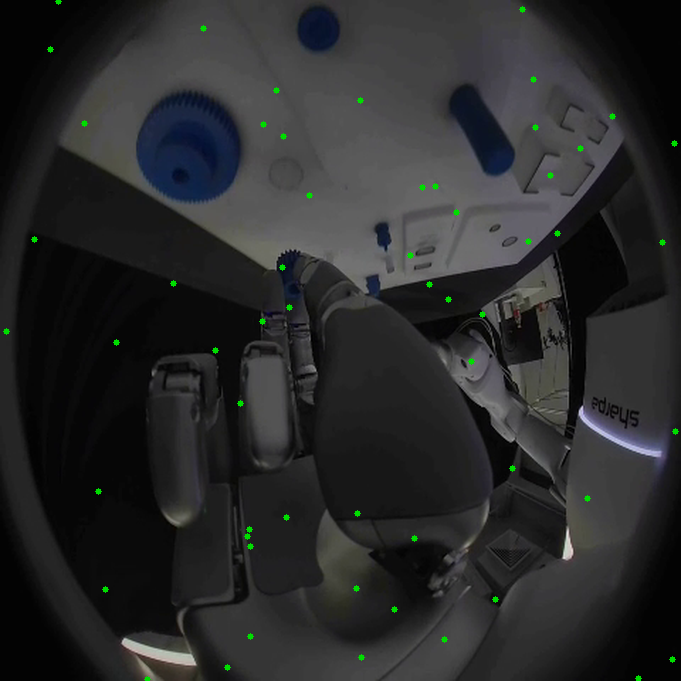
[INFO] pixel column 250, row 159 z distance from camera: 9 cm
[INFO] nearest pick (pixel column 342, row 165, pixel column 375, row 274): pixel column 342, row 165
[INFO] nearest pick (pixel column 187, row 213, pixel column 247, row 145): pixel column 247, row 145
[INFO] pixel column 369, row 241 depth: 19 cm
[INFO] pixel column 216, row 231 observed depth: 14 cm
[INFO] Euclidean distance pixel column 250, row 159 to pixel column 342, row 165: 6 cm
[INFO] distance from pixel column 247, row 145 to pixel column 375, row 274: 22 cm
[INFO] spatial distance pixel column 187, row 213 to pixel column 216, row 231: 3 cm
